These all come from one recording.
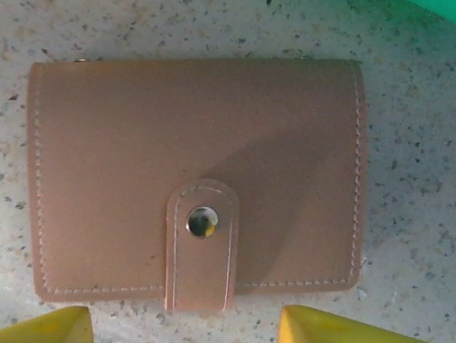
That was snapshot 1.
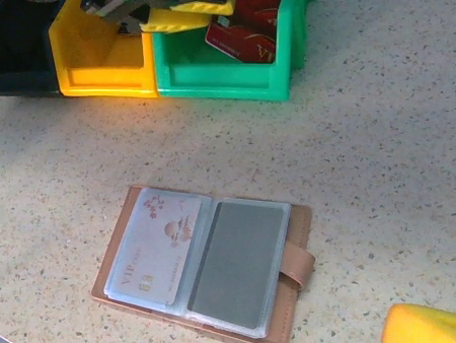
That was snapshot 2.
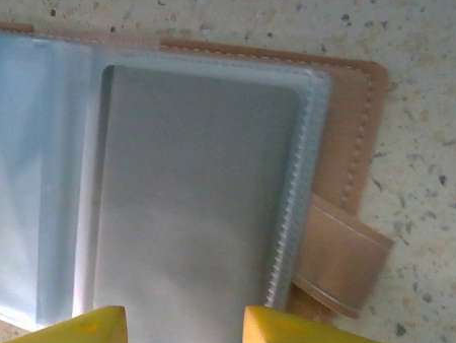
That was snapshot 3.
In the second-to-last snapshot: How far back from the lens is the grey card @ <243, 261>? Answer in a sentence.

The depth is 11.0 inches.

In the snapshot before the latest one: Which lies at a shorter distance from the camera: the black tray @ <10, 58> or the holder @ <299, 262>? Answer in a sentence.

The holder is nearer the lens.

